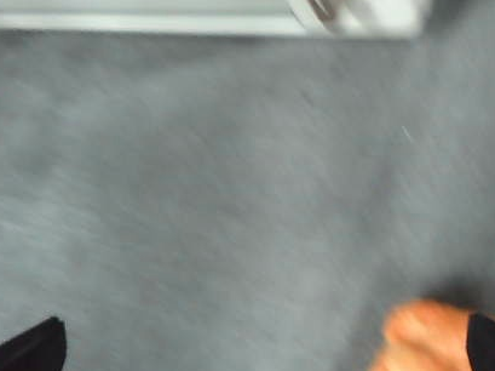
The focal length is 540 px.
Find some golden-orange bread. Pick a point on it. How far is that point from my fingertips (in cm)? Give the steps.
Where the fingertips would meet: pixel (269, 333), depth ≈ 12.3 cm
Golden-orange bread: pixel (422, 321), depth ≈ 23.2 cm
Ahead = object depth - fingertip depth = 23.2 - 12.3 = 10.9 cm
Right of the fingertips ≈ 6.6 cm
Down from the fingertips ≈ 2.1 cm
Distance = √(ahead² + right² + down²) = √(10.9² + 6.6² + 2.1²) = 12.9 cm
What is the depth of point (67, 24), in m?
0.396
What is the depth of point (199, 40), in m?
0.366
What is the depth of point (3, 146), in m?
0.409
